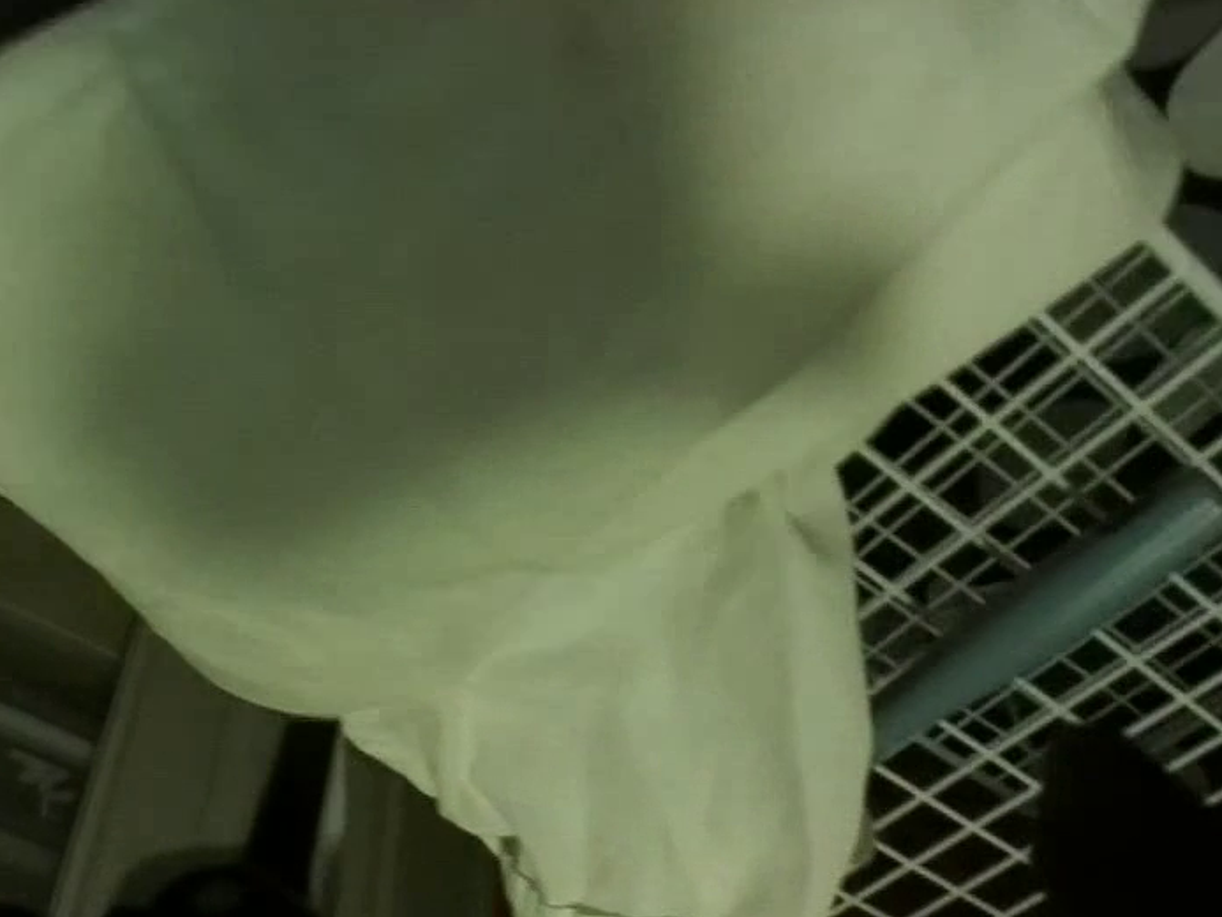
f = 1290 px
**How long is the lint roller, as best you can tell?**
4.1 in.

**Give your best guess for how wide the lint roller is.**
0.9 in.

